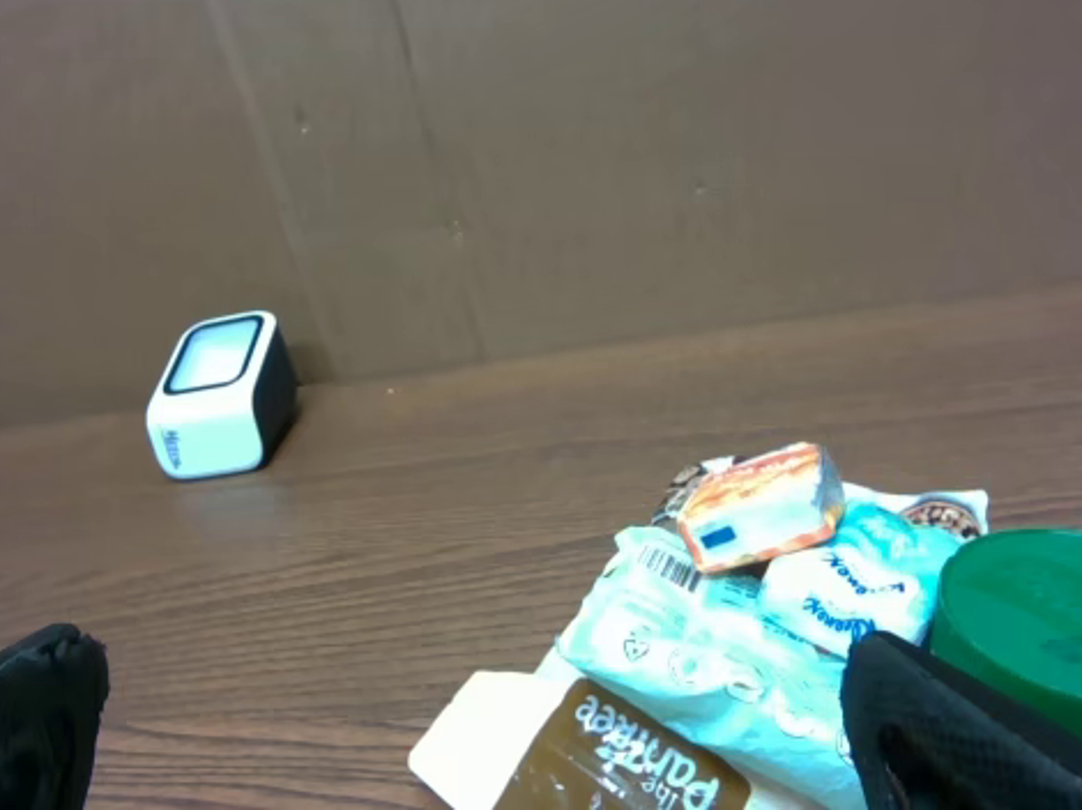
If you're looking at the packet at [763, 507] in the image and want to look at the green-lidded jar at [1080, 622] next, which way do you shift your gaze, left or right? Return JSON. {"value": "right"}
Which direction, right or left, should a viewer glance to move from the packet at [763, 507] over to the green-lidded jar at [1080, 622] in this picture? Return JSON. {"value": "right"}
